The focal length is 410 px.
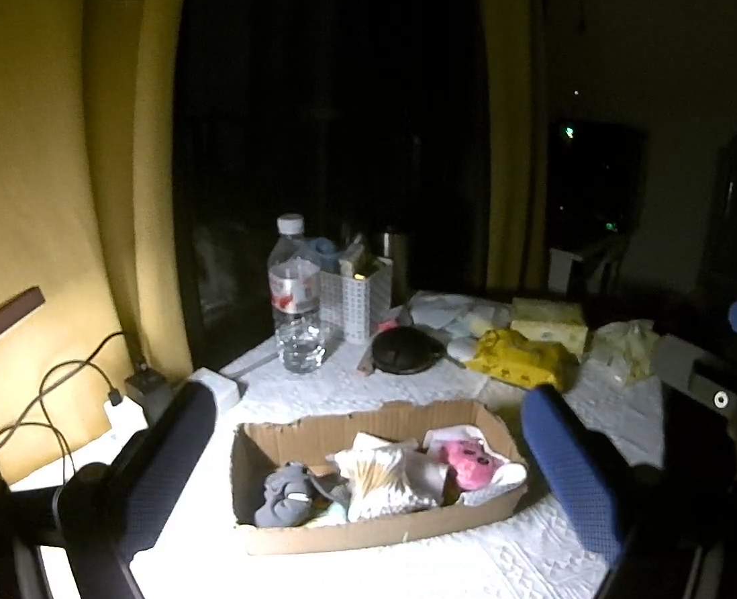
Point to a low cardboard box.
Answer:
[368,531]

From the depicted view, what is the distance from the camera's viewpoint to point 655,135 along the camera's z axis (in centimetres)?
159.5

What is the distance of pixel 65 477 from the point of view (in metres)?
0.336

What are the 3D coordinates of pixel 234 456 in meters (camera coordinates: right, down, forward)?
(-0.124, 0.148, 0.351)

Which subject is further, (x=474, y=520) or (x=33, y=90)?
(x=474, y=520)

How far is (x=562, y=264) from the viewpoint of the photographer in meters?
1.201

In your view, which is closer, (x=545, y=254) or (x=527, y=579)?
(x=527, y=579)

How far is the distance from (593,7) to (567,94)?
0.551 m

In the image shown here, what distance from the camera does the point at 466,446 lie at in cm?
40.0

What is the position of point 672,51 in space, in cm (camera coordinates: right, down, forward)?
(159.2, -125.2, 139.6)

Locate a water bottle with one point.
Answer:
(295,293)

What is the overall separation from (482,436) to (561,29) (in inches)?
84.82

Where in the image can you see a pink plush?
(466, 460)

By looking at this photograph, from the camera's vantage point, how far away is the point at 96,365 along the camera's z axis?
36.3 centimetres

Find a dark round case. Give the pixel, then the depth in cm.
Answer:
[403, 349], 57.0 cm

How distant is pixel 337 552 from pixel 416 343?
1.064 ft

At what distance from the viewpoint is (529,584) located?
0.924 feet

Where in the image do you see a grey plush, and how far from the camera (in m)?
(284, 498), 0.328 m

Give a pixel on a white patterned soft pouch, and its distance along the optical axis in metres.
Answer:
[379,478], 0.329 metres

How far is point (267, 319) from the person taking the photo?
2.347 feet

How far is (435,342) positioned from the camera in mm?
637

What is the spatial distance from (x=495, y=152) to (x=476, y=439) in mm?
699

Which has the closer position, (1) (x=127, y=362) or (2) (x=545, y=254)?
(1) (x=127, y=362)
